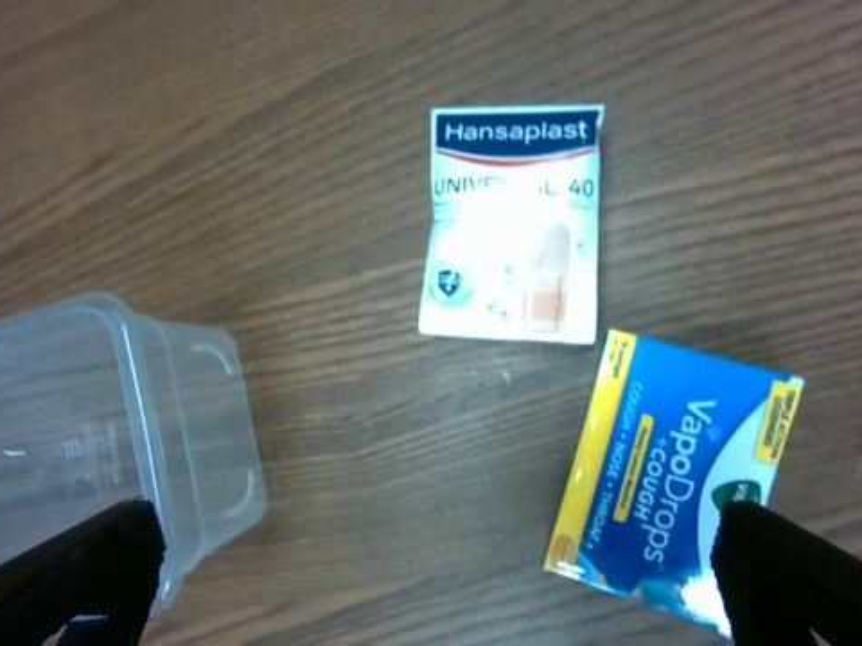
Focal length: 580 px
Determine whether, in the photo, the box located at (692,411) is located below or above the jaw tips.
In the photo, the box located at (692,411) is above the jaw tips.
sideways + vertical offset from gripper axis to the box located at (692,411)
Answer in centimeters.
In the gripper's own frame, pointing the fingers straight at the box located at (692,411) calls for a shift of 11.1 centimeters right and 6.6 centimeters down.
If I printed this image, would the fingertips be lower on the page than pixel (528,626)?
No.
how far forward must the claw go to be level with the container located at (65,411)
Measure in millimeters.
225 millimeters along the approach axis.
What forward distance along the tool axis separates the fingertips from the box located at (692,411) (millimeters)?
Approx. 137 millimeters.
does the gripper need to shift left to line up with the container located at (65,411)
Yes.
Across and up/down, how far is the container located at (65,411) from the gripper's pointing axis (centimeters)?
The gripper should go 22.4 centimeters left and 12.6 centimeters down.
